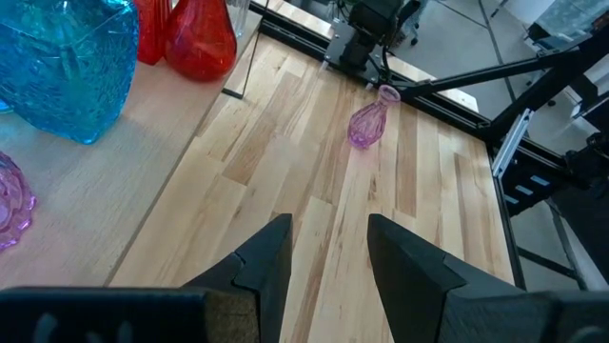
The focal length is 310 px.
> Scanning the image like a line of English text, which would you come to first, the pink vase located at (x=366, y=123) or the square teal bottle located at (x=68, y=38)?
The square teal bottle
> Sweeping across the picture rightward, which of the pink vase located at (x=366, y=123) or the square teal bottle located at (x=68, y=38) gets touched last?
The pink vase
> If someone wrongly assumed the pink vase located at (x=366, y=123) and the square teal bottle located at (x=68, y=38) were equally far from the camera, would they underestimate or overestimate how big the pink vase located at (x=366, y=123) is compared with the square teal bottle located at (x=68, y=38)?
Underestimate
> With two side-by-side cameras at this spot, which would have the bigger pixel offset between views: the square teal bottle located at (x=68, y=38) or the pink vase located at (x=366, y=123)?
The square teal bottle
